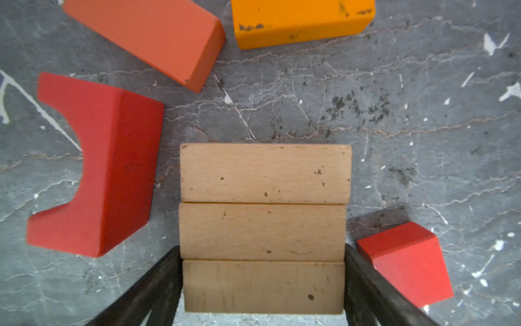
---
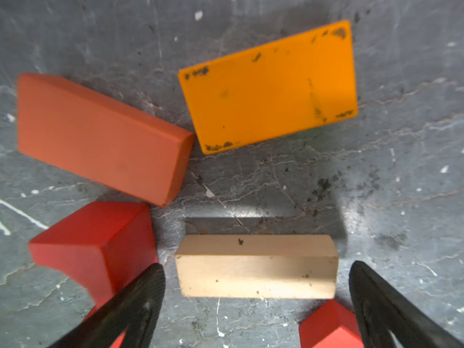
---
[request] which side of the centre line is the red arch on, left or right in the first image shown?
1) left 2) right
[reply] 1)
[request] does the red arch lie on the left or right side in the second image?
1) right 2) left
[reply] 2)
